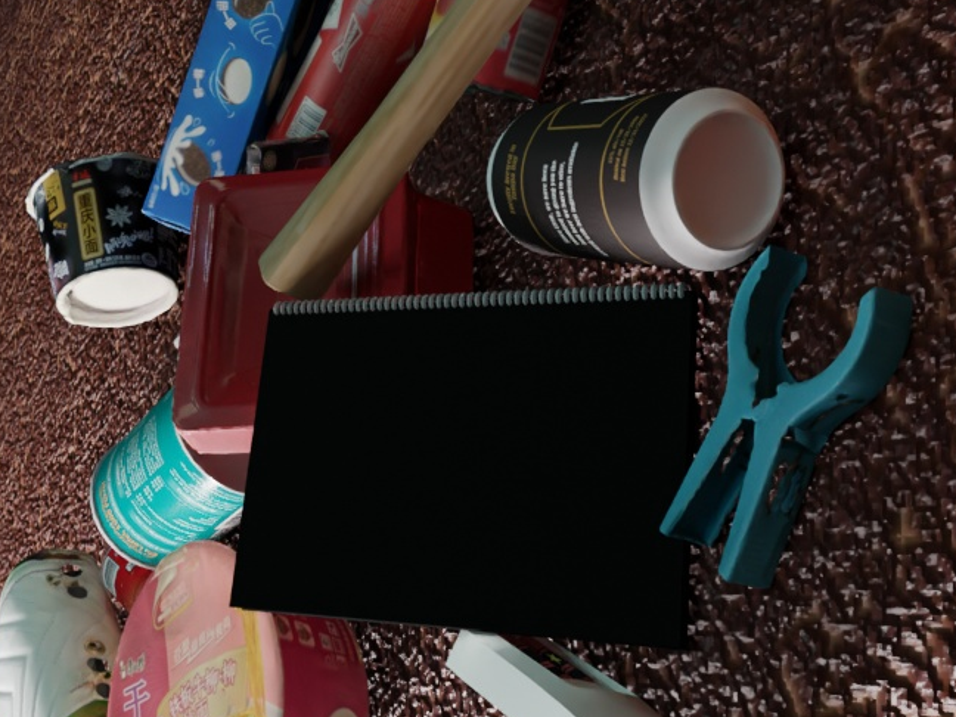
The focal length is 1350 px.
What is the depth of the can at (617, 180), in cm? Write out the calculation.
Edge pixels: (486, 178), (784, 178)
Actual size ~ 12.7 cm
Apparent size = 784 - 486 = 298 px
Depth = focal length * actual size / apparent size = 1350 * 12.7 / 298 = 57.5 cm
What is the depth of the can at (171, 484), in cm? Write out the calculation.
Edge pixels: (143, 416), (225, 533)
Actual size ~ 9.5 cm
Apparent size = sqrt((225 - 143)**2 + (533 - 416)**2) = 143 px
Depth = focal length * actual size / apparent size = 1350 * 9.5 / 143 = 89.7 cm
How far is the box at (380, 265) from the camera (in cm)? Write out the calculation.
Edge pixels: (183, 288), (471, 288)
Actual size ~ 16.0 cm
Apparent size = 471 - 183 = 288 px
Depth = focal length * actual size / apparent size = 1350 * 16.0 / 288 = 75.0 cm
